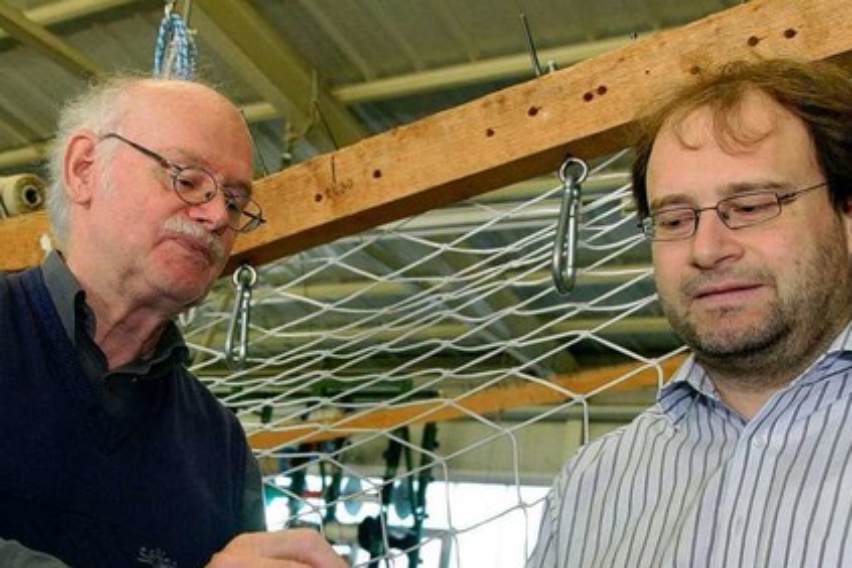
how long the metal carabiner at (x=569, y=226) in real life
close to 12 centimetres
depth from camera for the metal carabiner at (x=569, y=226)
About 147 centimetres.
